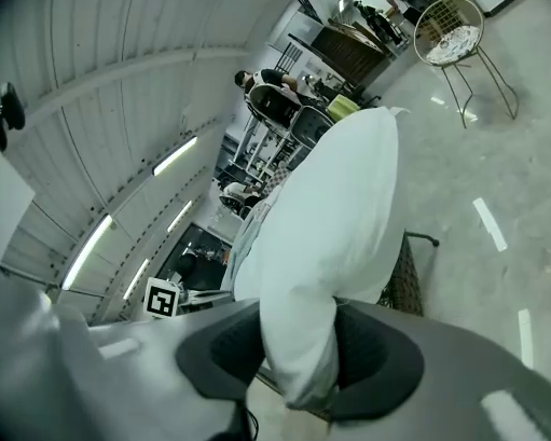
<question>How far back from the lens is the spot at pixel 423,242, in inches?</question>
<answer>Roughly 25.7 inches</answer>
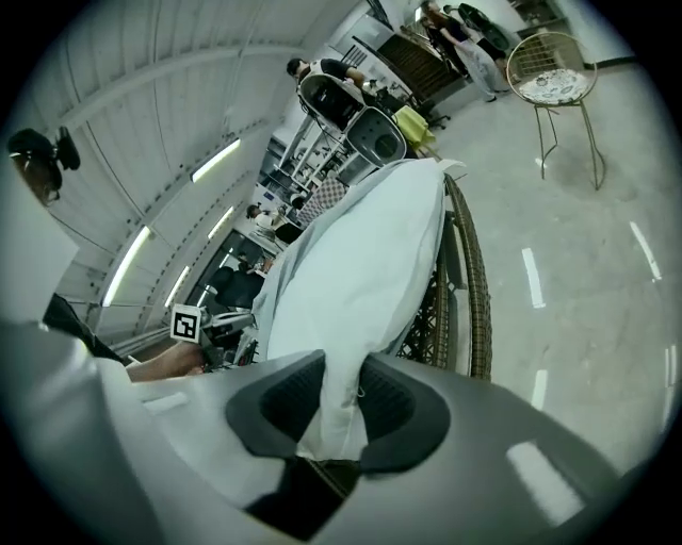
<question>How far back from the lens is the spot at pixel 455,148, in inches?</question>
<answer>Roughly 52.1 inches</answer>
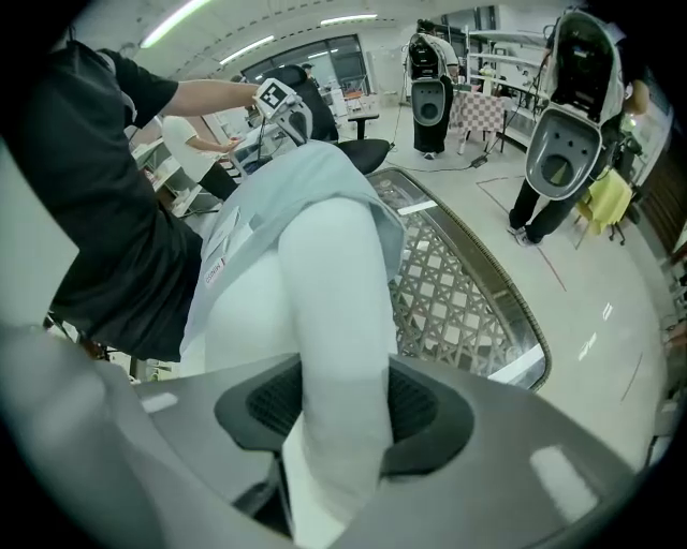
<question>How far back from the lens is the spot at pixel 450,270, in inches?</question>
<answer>Roughly 10.4 inches</answer>
